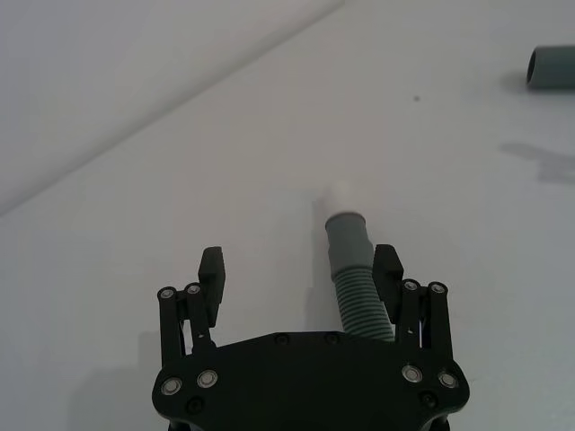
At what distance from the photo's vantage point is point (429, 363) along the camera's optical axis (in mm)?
101

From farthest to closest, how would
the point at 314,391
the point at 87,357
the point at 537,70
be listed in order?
the point at 537,70 → the point at 87,357 → the point at 314,391

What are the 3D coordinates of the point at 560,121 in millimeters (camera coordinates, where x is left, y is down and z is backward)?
(-224, -78, -286)

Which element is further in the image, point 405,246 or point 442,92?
point 442,92

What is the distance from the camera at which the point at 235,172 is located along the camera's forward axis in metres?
0.296

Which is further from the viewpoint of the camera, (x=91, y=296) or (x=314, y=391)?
(x=91, y=296)

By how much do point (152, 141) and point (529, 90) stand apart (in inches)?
13.76

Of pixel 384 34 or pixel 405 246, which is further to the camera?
pixel 384 34

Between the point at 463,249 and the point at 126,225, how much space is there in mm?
246

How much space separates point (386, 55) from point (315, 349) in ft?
1.157

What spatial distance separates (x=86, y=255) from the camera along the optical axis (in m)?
0.262

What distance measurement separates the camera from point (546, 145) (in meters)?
0.273

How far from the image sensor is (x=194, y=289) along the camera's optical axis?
5.83 inches

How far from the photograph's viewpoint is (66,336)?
0.738 ft

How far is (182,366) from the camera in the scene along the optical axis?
0.103 metres

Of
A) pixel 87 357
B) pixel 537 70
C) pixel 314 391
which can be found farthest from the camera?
pixel 537 70

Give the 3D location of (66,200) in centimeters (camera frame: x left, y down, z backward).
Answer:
(18.9, -1.4, -30.0)

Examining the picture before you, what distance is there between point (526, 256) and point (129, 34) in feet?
1.194

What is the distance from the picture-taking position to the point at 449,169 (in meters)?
0.272

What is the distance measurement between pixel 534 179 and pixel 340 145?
0.479ft

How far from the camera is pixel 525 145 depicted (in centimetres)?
27.7

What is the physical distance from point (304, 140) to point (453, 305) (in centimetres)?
17.7

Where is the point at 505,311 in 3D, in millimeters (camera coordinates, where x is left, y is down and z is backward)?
(-127, 55, -203)
